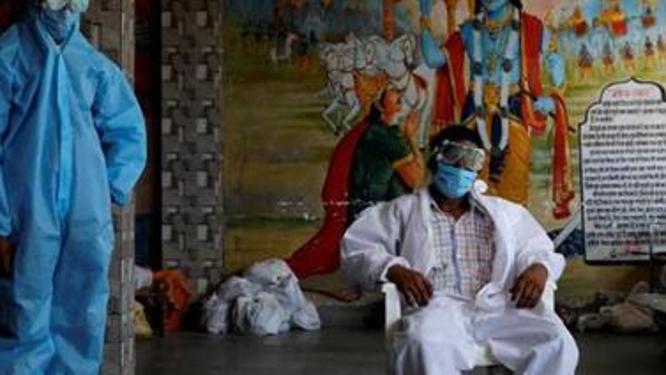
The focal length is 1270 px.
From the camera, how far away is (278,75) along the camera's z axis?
35.9ft

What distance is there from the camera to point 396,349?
4.31m

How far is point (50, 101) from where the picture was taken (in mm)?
4598

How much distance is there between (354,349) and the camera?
29.2ft

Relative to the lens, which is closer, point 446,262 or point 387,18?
point 446,262

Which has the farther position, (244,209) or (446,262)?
(244,209)

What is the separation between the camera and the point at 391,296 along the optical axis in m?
4.46

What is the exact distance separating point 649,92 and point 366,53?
2.45m

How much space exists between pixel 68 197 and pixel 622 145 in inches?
283

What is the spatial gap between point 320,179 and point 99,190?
630 centimetres

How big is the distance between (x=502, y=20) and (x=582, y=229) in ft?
6.28

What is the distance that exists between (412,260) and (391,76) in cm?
643

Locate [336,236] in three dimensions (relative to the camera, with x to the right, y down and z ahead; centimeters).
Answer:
(3, 42, 1094)

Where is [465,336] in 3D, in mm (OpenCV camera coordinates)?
(456, 513, 4383)

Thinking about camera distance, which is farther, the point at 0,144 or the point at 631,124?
the point at 631,124

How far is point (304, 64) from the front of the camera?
35.8 feet

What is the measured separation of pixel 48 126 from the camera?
180 inches

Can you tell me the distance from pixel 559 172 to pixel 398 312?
6.60 meters

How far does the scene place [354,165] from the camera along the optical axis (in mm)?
10898

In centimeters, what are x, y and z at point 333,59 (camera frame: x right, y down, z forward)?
(0, -110, 1090)

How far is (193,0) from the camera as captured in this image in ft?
35.3
